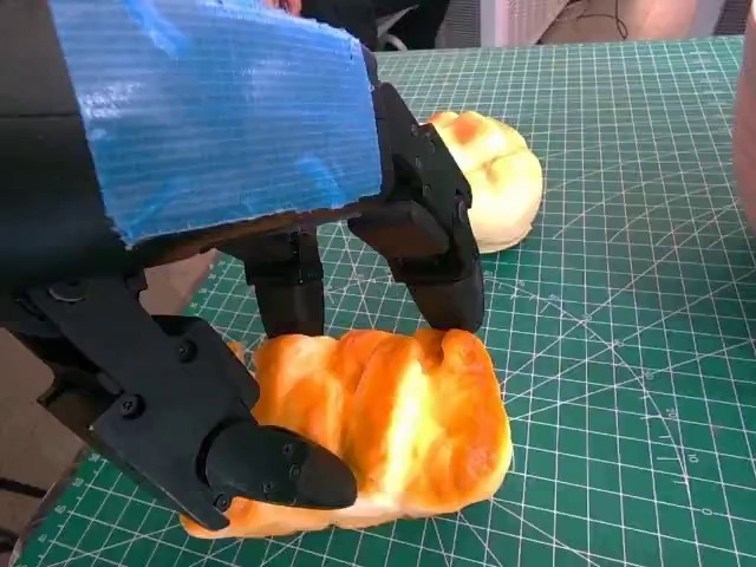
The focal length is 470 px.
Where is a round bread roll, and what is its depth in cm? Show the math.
Location: (489, 150)
Edge pixels: (472, 113), (522, 238)
Span in the image = √((522 - 472)² + (238 - 113)²) = 135 px
Actual span ≈ 6.4 cm
Depth = focal length × actual span / span in the image = 470 × 6.4 / 135 = 22.3 cm
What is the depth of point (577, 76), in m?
0.327
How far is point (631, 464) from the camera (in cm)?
14.8
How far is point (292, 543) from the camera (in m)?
0.148
